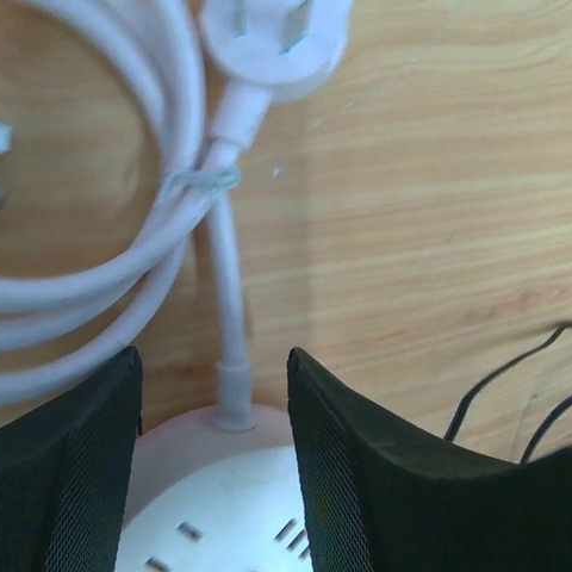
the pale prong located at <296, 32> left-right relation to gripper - Right.
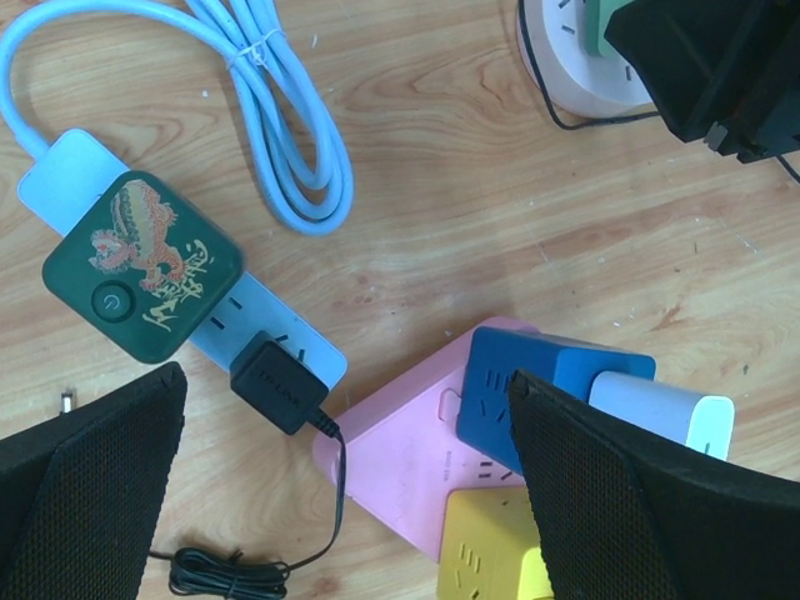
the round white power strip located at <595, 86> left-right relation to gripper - Right.
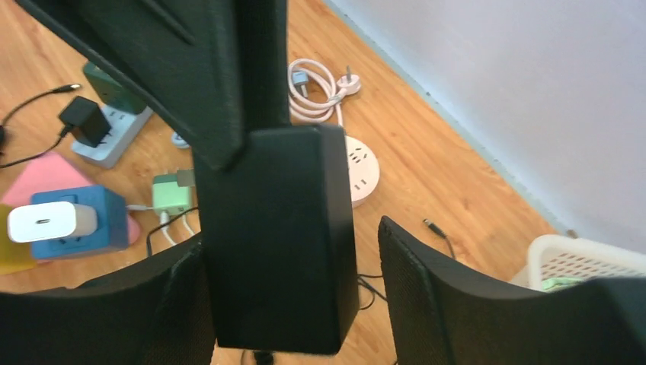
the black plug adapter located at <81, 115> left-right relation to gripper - Left.
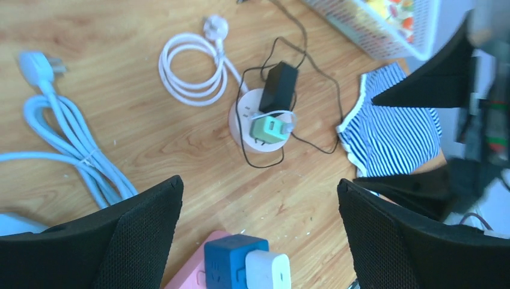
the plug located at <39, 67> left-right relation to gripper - Left.
